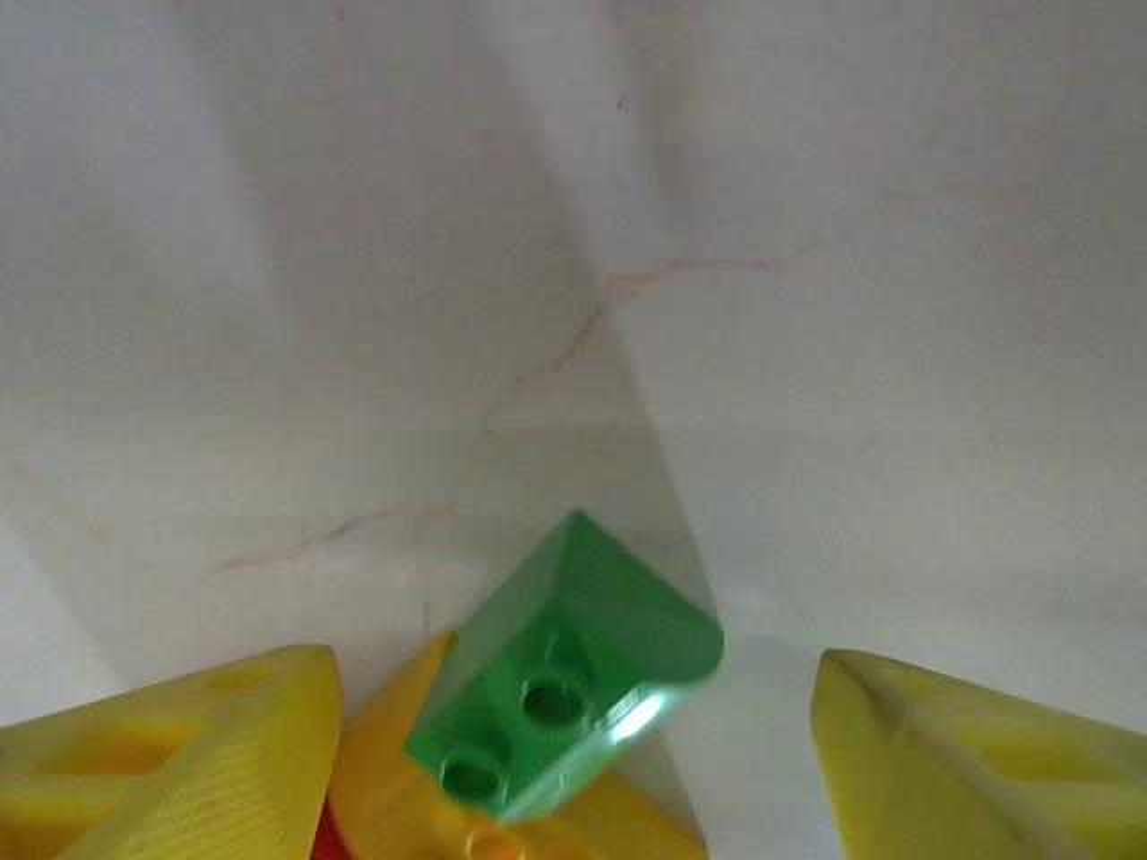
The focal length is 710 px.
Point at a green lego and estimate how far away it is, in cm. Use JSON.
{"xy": [583, 649], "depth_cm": 8.4}
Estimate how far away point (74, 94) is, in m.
0.10
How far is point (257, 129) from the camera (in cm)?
9.8
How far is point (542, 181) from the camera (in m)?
0.10
